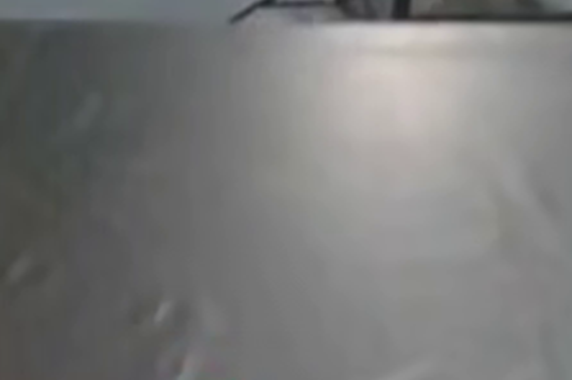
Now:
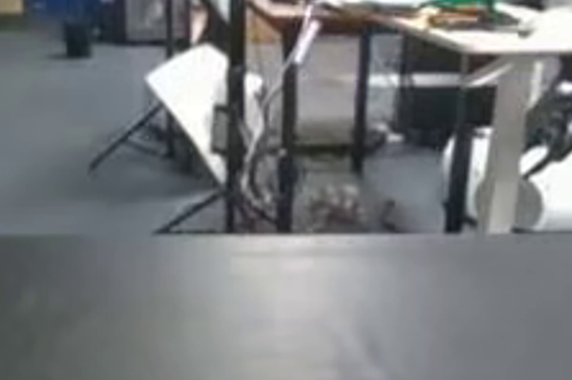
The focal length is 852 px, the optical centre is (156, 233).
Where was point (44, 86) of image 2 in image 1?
out of view
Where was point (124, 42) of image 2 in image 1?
out of view
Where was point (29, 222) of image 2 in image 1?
out of view
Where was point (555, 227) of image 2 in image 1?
out of view
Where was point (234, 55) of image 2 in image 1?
out of view
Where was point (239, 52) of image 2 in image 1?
out of view
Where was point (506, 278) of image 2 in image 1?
out of view
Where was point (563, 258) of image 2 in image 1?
out of view
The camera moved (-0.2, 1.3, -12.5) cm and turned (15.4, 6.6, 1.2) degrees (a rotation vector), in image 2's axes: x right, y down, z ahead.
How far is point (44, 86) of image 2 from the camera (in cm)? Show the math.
Same point in image 1: out of view, so can't triangulate
Depth by eye ≈ 489.1 cm
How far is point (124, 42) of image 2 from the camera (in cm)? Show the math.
Same point in image 1: out of view, so can't triangulate
Depth by eye ≈ 608.1 cm
